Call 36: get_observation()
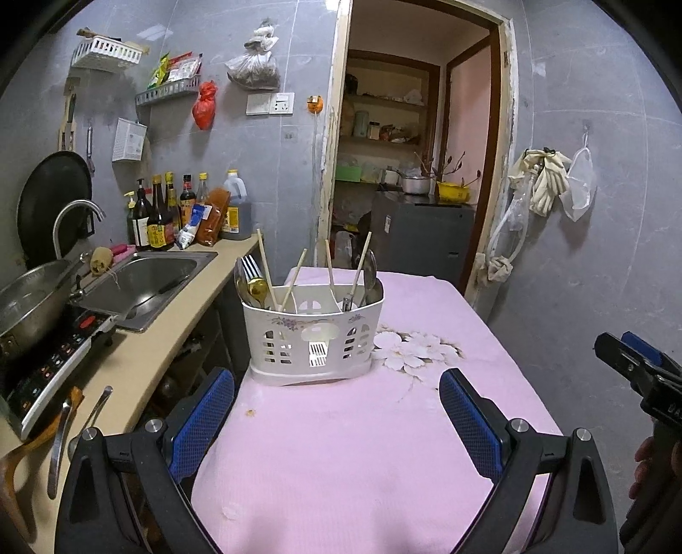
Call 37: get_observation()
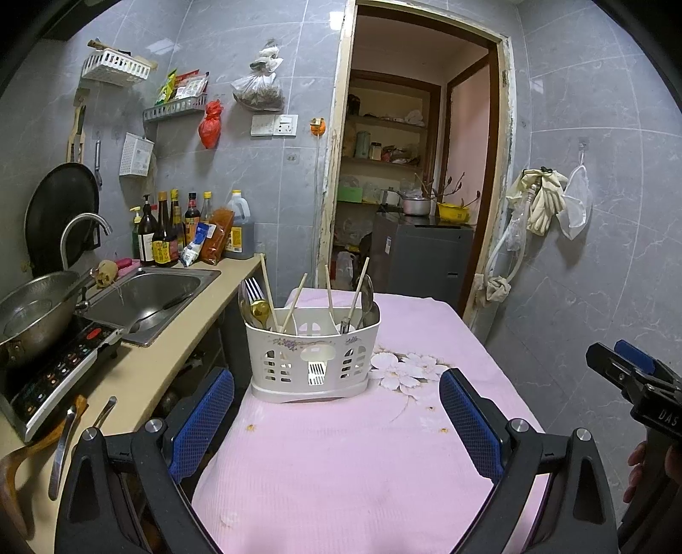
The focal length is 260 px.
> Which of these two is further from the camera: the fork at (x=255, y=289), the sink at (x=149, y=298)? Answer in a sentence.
Between the fork at (x=255, y=289) and the sink at (x=149, y=298), the object deeper in the scene is the sink.
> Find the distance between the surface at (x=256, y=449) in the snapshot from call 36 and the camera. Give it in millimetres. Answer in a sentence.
The picture puts the surface at (x=256, y=449) in the snapshot from call 36 at a depth of 259 mm.
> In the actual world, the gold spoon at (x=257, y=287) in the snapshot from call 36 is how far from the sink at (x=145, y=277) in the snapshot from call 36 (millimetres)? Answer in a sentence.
The estimated distance from the sink at (x=145, y=277) in the snapshot from call 36 to the gold spoon at (x=257, y=287) in the snapshot from call 36 is 675 mm.
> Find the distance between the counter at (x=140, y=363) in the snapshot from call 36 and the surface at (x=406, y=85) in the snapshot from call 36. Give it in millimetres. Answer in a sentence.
The Euclidean distance from the counter at (x=140, y=363) in the snapshot from call 36 to the surface at (x=406, y=85) in the snapshot from call 36 measures 2519 mm.
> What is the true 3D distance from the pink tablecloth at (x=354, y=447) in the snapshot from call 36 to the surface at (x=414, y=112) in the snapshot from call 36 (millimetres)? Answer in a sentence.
A string stretched from the pink tablecloth at (x=354, y=447) in the snapshot from call 36 to the surface at (x=414, y=112) in the snapshot from call 36 would measure 2436 mm.
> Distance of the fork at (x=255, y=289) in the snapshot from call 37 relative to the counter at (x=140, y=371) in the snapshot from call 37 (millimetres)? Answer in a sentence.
Going straight from the counter at (x=140, y=371) in the snapshot from call 37 to the fork at (x=255, y=289) in the snapshot from call 37 covers 266 mm.
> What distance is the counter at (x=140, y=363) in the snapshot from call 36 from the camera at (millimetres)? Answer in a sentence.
The counter at (x=140, y=363) in the snapshot from call 36 sits 332 mm from the camera.
